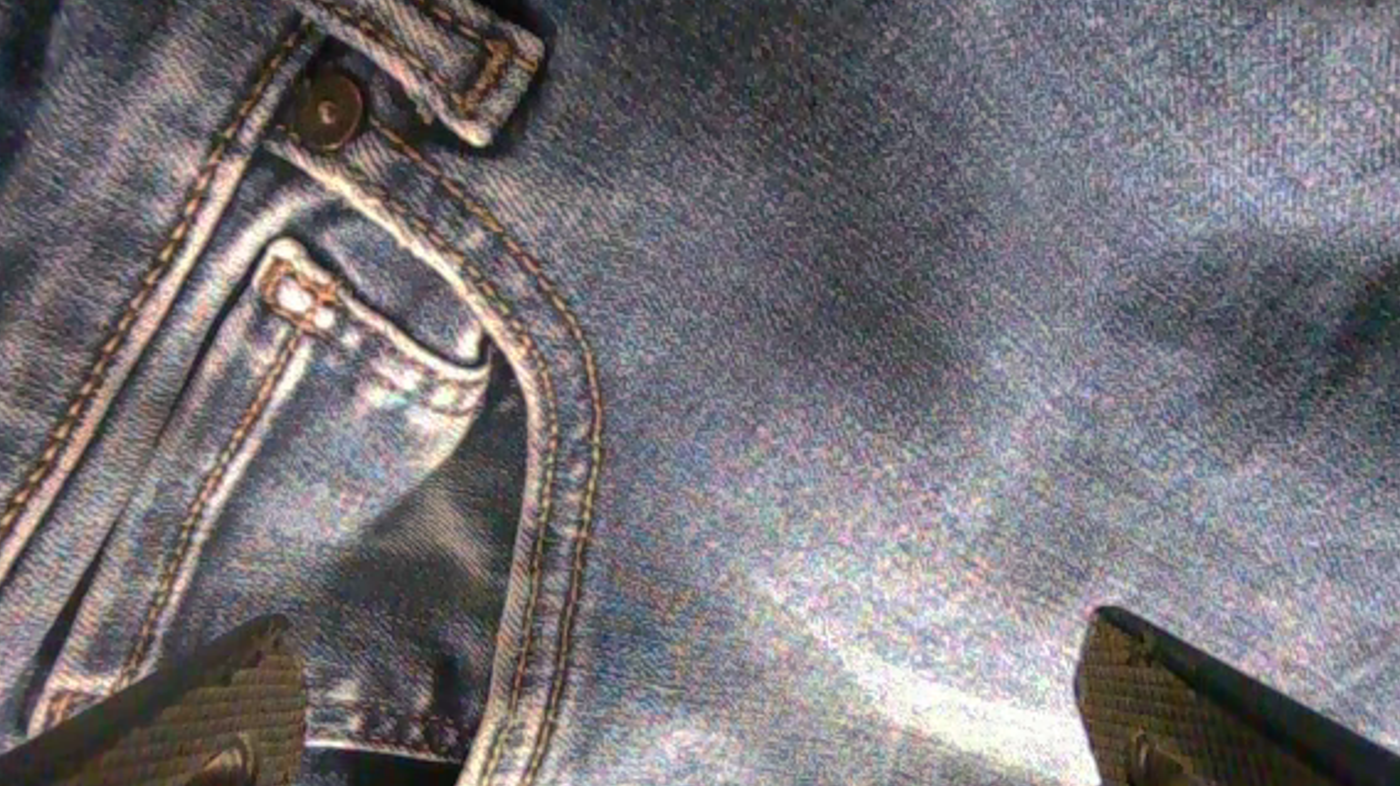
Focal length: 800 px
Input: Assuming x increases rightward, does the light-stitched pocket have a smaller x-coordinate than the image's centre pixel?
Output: yes
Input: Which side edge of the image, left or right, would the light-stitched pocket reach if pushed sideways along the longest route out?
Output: right
